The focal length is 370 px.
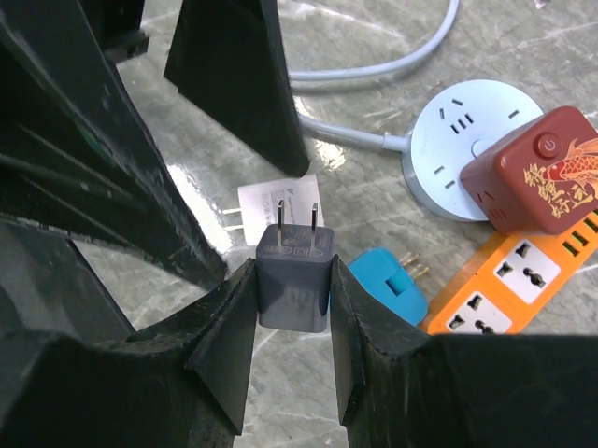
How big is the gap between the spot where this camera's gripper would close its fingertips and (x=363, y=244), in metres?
0.15

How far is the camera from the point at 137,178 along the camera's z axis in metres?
0.09

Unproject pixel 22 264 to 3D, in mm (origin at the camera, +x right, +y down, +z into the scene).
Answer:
(-229, 34, 294)

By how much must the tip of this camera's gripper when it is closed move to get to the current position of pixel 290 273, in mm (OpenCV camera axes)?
(0, 0, -18)

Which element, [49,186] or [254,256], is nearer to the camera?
[49,186]

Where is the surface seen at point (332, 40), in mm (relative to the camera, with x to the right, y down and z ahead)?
(21, -145, 292)

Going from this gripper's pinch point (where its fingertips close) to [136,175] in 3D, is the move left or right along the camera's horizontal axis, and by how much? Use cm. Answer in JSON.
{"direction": "left", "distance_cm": 3.5}

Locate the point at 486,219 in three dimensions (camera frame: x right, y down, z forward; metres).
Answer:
(0.126, -0.002, 0.255)

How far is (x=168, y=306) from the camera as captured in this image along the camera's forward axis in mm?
293

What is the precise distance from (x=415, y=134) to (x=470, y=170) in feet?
0.15

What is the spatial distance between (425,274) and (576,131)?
0.14 meters

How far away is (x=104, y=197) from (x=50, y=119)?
0.02 meters

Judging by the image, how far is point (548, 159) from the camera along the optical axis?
19.7cm

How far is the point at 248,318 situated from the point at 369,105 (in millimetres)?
242

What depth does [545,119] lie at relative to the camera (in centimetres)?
20.1

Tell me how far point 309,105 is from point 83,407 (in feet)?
0.93

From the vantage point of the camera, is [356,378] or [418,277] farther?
[418,277]

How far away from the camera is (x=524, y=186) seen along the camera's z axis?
0.20m

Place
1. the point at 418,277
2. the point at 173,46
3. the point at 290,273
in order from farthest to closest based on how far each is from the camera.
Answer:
the point at 418,277 > the point at 173,46 > the point at 290,273

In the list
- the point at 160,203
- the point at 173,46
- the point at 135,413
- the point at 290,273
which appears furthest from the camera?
the point at 173,46

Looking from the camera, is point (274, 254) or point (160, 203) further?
point (274, 254)

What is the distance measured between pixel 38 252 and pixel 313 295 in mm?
291

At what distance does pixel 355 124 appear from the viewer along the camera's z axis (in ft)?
0.95

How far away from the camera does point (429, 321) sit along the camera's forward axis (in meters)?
0.26

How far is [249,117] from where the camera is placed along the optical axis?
16.0cm

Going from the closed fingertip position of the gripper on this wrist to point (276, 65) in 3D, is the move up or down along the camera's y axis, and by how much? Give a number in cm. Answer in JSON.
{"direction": "up", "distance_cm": 7.9}

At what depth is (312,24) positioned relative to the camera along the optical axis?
0.29m
